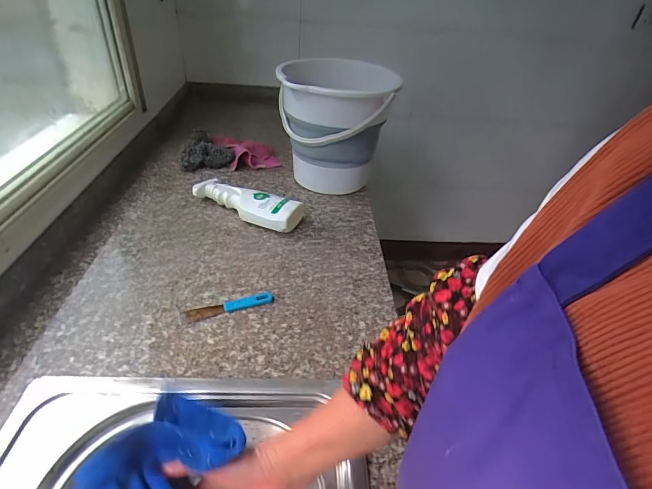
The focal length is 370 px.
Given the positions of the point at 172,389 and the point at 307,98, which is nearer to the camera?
the point at 172,389

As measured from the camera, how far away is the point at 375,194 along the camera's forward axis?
1.44 m

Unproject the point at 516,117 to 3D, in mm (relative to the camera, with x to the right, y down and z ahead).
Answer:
(655, -434, 1273)

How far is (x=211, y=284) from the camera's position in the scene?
23.12 inches

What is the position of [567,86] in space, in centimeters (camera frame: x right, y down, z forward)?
(82.7, -54.1, 127.2)

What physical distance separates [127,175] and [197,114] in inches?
19.85

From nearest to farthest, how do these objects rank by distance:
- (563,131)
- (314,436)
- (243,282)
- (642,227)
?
(642,227)
(314,436)
(243,282)
(563,131)

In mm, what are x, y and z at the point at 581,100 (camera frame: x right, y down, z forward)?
(925, -520, 1345)

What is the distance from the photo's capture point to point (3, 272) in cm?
49.7

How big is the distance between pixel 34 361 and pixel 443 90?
1.04 metres

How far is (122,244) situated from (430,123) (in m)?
0.90

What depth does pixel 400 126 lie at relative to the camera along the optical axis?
3.671ft

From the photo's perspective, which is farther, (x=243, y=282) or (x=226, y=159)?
(x=226, y=159)

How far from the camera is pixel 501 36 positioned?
3.408ft

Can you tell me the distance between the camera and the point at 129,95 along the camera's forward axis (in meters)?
0.78

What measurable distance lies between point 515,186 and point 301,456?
148.1 centimetres

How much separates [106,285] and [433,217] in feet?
4.18

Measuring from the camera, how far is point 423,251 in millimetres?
1664

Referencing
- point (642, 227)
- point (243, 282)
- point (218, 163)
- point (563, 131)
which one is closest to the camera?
point (642, 227)

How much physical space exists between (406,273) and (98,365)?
1351 mm

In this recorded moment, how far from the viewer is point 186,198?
73.9 cm

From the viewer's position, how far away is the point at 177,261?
2.021 ft

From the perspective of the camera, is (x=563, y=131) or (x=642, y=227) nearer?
(x=642, y=227)
